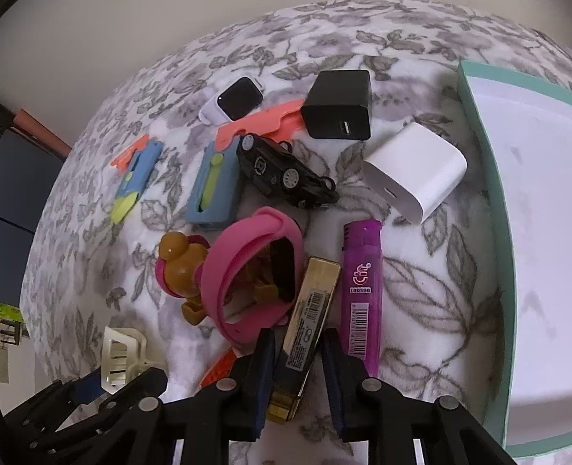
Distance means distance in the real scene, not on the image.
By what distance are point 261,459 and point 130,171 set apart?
27.9 centimetres

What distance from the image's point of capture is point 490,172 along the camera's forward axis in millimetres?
98

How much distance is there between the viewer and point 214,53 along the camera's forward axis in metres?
0.323

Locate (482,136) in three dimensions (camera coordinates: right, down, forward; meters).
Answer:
(0.104, -0.056, 0.102)

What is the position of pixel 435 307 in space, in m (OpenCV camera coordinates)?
(0.073, 0.035, 0.106)

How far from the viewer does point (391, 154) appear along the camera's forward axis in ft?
0.387

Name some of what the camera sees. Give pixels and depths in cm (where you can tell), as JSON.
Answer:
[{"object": "cream clip", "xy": [120, 354], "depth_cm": 14.4}, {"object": "black toy car", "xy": [286, 174], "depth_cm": 12.7}, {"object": "pink band", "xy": [223, 275]}, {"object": "gold rectangular case", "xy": [309, 308], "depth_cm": 11.0}, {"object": "purple lighter", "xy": [361, 292], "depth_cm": 11.3}, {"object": "teal-rimmed white box", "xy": [495, 208], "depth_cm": 9.6}]

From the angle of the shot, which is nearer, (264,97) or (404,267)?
(404,267)

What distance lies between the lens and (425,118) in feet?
0.486

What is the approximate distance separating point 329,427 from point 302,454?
2.3 centimetres

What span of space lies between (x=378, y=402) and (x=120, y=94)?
0.745 meters

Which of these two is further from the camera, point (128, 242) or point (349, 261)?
point (128, 242)

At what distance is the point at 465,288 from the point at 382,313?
4.6 cm

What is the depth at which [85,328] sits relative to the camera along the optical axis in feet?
0.662

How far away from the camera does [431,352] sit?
0.322 ft

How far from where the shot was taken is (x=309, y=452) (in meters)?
0.097

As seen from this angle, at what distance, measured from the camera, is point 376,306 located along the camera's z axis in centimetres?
10.9

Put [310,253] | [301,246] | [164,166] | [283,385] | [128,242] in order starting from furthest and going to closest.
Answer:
[164,166]
[128,242]
[310,253]
[301,246]
[283,385]
